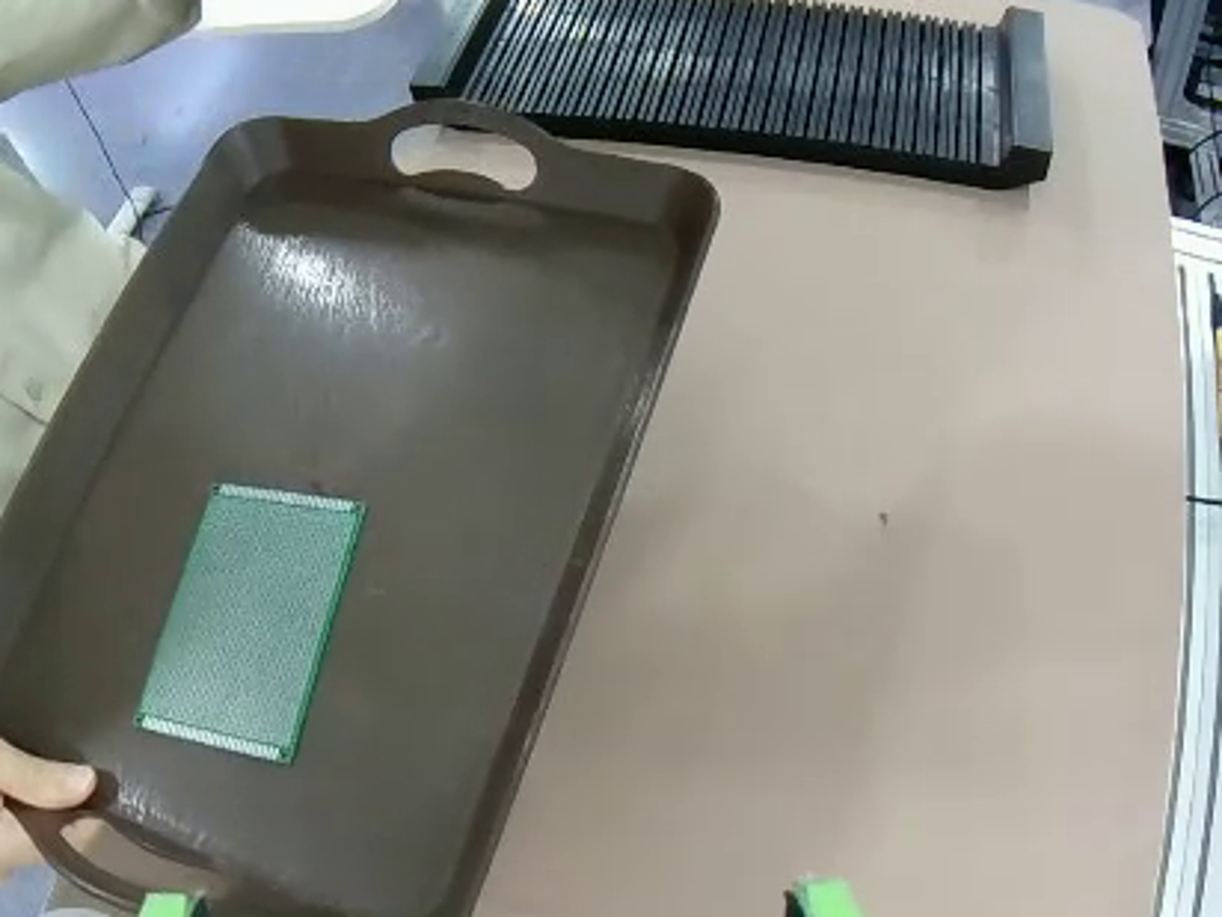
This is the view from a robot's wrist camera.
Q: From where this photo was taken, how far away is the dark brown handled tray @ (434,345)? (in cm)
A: Approx. 55.0cm.
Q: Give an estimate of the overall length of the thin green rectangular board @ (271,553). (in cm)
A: Approx. 13.0cm.
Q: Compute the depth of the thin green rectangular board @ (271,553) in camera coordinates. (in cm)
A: Approx. 52.4cm.
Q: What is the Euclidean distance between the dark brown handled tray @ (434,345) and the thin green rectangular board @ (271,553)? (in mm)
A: Approx. 137mm.
